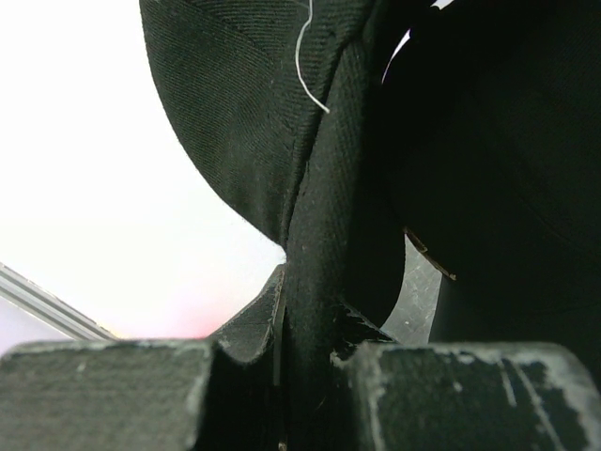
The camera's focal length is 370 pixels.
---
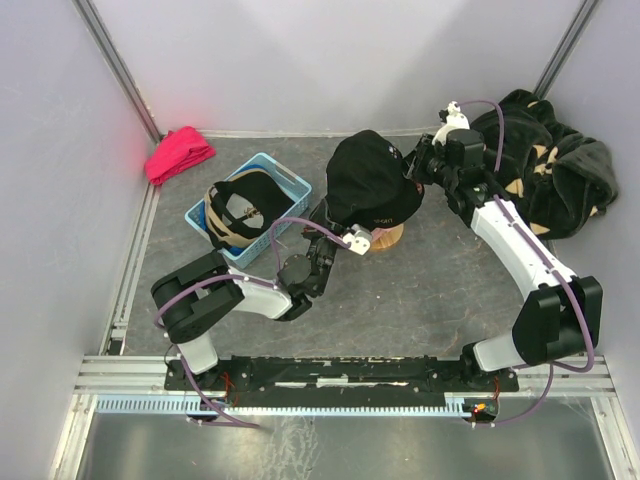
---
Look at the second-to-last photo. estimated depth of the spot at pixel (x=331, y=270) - 0.082 m
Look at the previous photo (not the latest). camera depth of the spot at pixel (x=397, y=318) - 0.416 m
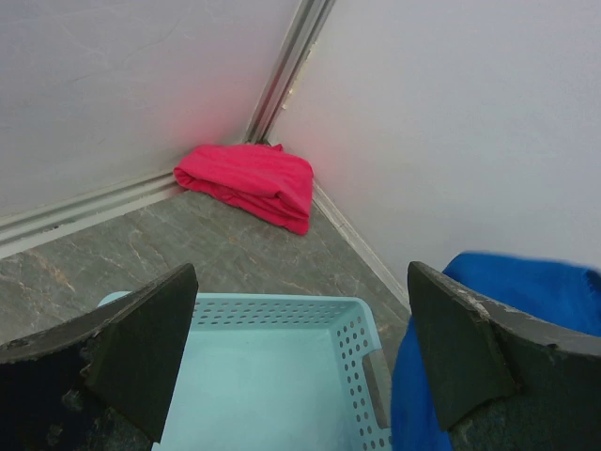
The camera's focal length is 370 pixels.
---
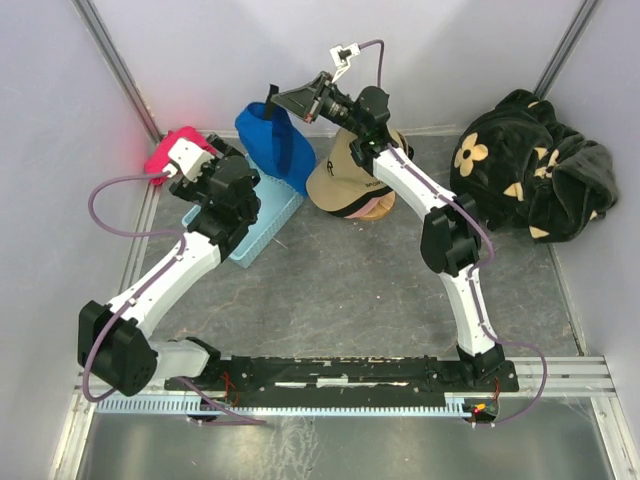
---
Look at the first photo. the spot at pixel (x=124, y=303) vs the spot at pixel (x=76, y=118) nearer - the spot at pixel (x=76, y=118)
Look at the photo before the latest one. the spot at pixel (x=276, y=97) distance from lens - 0.626 m
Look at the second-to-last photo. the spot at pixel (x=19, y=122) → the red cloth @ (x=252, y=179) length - 0.275 m
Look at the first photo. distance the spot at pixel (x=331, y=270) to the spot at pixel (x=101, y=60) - 0.548 m
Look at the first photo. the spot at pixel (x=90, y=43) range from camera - 0.480 m
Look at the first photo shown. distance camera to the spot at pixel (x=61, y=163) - 0.559 m
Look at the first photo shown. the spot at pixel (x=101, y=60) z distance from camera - 0.490 m
